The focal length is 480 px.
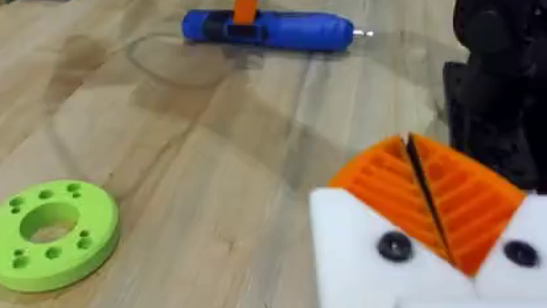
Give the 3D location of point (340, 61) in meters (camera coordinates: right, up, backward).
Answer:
(0.080, 0.111, -0.568)

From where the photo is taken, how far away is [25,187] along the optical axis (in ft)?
1.286

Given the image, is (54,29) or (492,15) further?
(54,29)

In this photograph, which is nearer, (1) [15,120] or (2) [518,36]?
(2) [518,36]

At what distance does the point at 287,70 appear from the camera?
54.7 centimetres

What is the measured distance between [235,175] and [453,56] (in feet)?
1.124

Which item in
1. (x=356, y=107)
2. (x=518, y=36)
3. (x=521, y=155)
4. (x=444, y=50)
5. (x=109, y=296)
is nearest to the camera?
(x=109, y=296)

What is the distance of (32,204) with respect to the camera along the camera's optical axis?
1.158 feet

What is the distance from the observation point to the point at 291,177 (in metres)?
0.411

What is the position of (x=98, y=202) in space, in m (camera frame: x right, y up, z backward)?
(-0.127, -0.035, -0.356)

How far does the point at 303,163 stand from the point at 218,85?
14.9 cm

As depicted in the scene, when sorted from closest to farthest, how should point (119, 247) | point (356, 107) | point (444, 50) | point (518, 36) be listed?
point (119, 247)
point (518, 36)
point (356, 107)
point (444, 50)

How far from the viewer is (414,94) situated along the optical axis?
0.519 m

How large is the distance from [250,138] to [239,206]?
0.285 ft

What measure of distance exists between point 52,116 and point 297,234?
0.874 ft

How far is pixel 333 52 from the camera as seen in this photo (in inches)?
22.99

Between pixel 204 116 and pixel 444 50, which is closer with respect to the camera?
pixel 204 116

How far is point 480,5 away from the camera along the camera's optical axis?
0.388 meters

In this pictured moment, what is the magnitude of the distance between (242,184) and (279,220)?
0.160ft

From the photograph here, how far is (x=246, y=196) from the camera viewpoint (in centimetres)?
39.2

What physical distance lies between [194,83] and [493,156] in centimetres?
30.6

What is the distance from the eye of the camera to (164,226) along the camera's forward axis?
36.6 centimetres

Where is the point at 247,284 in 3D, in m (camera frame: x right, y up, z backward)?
(-0.017, -0.088, -0.330)
